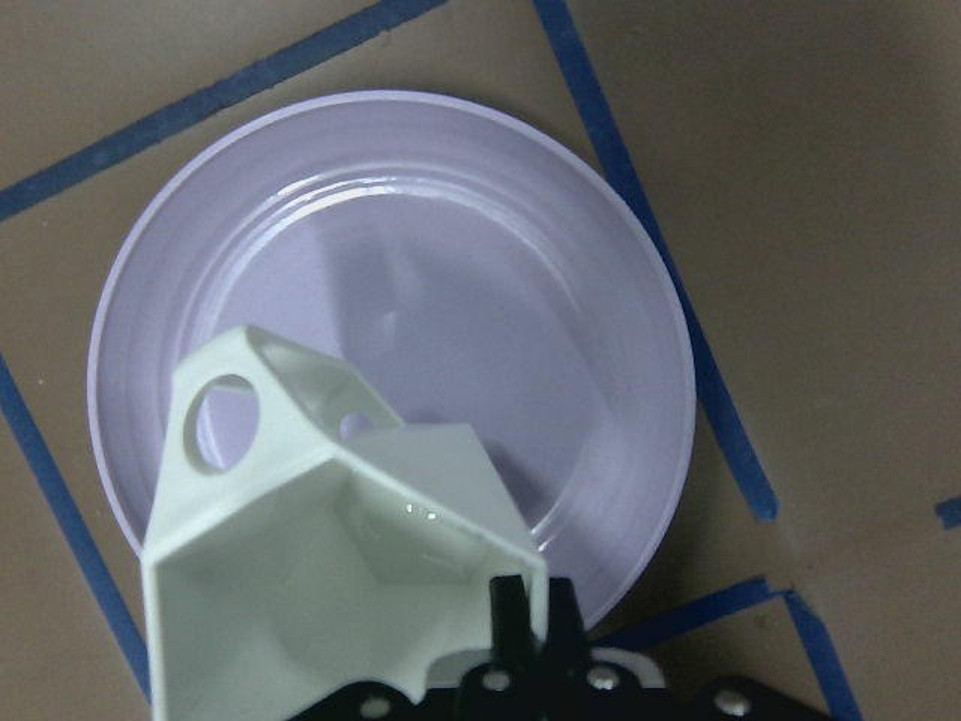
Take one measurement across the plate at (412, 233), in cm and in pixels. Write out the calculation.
True size ≈ 19.8 cm
Edge pixels: (103, 294), (693, 388)
Size in pixels = √((693 − 103)² + (388 − 294)²) = 597 px
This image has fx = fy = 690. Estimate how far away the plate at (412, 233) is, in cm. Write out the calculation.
Distance = focal length × true size / size in pixels = 690 × 19.8 / 597 = 22.9 cm
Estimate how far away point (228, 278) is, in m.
0.248
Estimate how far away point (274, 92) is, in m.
0.243
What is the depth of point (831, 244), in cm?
24.0
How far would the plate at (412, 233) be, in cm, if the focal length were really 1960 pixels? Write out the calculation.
Distance = focal length × true size / size in pixels = 1960 × 19.8 / 597 = 65.0 cm
